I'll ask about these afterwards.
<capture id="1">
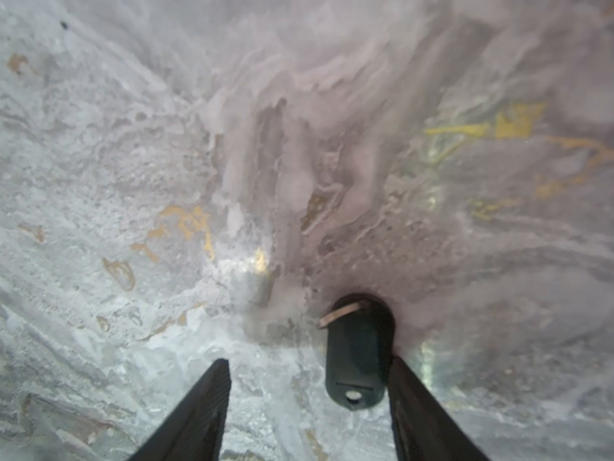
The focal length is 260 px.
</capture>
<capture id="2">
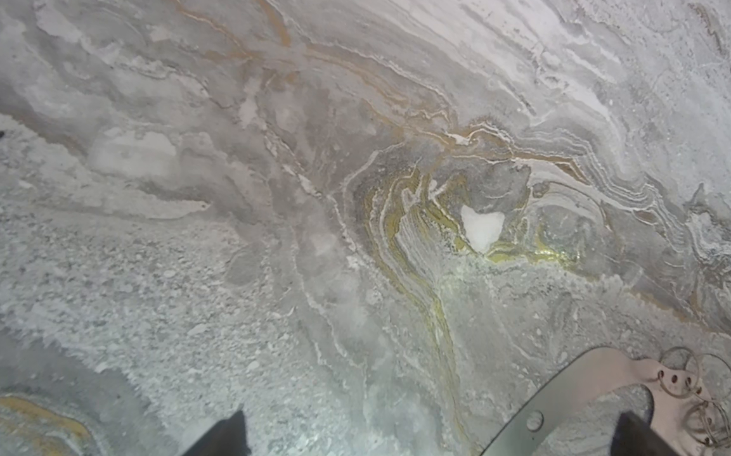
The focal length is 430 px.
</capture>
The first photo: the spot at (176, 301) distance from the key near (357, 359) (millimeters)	75
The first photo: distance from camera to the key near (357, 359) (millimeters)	93
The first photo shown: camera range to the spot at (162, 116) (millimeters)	80
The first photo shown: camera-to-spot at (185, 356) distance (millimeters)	119
